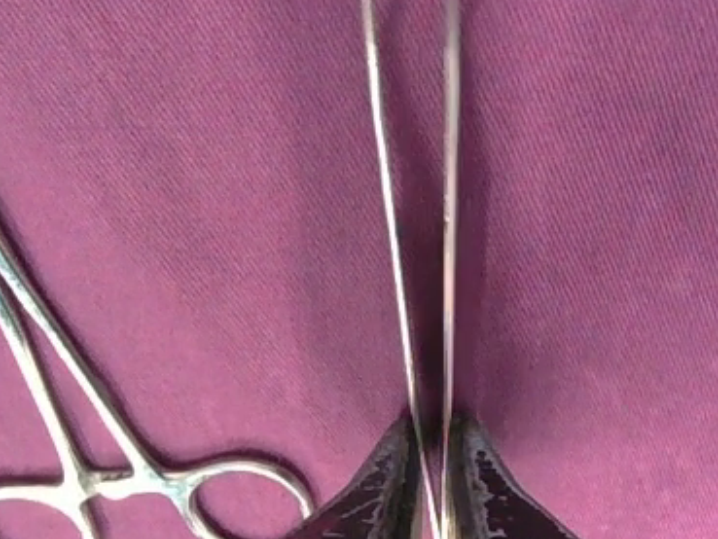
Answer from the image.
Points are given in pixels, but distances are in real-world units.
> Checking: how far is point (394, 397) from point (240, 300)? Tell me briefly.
approx 1.2 in
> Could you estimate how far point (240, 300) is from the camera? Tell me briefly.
Looks like 5.2 in.
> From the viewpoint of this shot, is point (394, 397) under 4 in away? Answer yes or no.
no
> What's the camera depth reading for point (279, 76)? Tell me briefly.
Close to 4.4 in.
